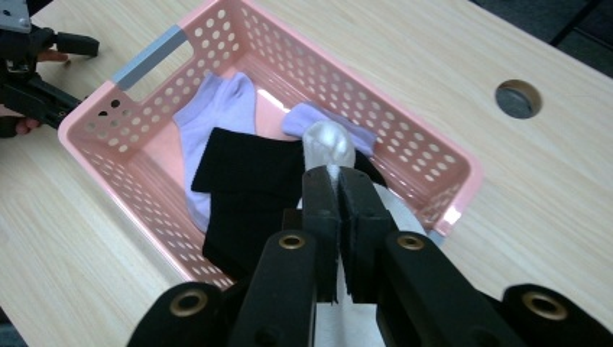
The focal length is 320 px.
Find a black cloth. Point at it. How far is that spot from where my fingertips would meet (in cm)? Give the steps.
Where the fingertips would meet: at (330, 191), depth ≈ 11.2 cm
Black cloth: at (249, 171), depth ≈ 31.3 cm
Forward = object depth − fingertip depth = 31.3 − 11.2 = 20.1 cm
Right of the fingertips ≈ -6.5 cm
Down from the fingertips ≈ -0.8 cm
Straight-line distance = √(forward² + right² + down²) = √(20.1² + (-6.5)² + (-0.8)²) = 21.1 cm
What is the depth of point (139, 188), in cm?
30.4
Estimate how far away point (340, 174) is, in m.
0.113
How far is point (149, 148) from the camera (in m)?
0.346
